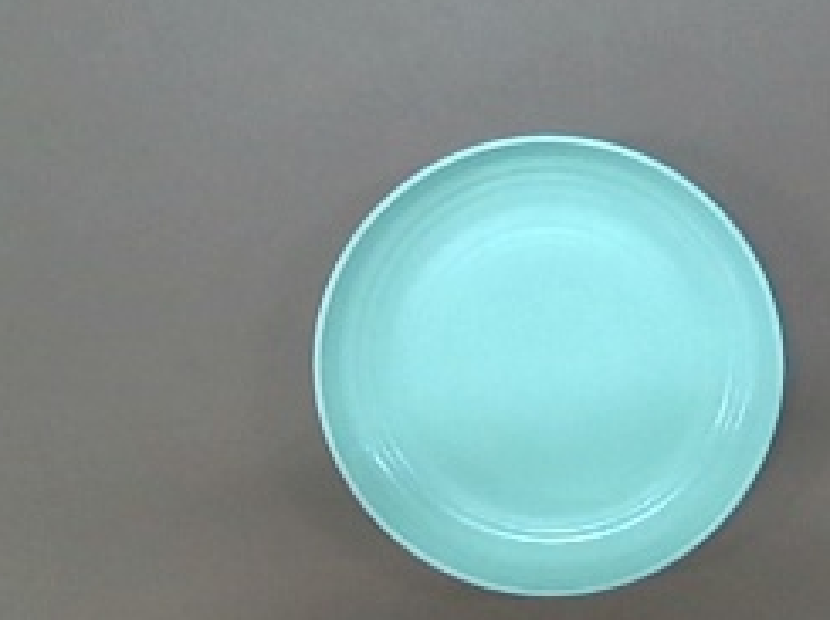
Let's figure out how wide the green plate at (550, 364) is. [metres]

0.196 metres

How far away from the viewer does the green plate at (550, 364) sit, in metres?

0.570 metres

